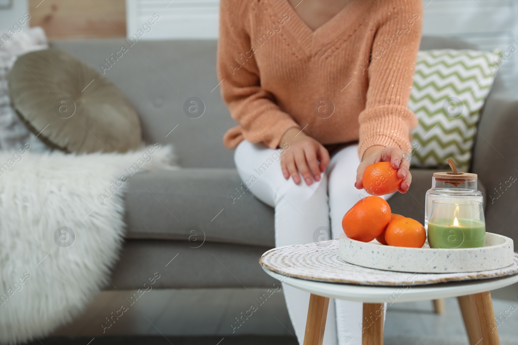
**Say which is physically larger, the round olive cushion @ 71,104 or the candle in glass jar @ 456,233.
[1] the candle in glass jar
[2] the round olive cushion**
2

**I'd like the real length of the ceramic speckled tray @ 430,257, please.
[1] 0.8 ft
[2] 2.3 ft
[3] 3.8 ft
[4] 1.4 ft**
1

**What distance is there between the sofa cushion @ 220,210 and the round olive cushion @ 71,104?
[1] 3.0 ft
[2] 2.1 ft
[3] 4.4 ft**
2

